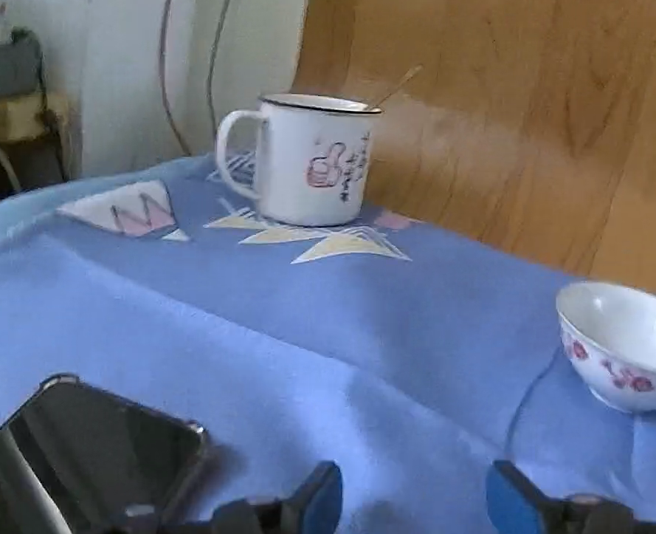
**Question:** What distance separates the blue cloth at x=335, y=356 from the dark phone at x=40, y=504?
**Answer:** 5.3 inches

**Question:** What distance separates the enamel mug at x=303, y=164 from the spot at pixel x=181, y=89?
**Answer:** 10.8 inches

**Question:** What distance separates the spot at pixel x=0, y=218 from the spot at pixel x=184, y=289?
**Answer:** 5.5 inches

**Question:** What distance separates the spot at pixel x=408, y=326 from the spot at pixel x=422, y=103?
**Answer:** 10.2 inches

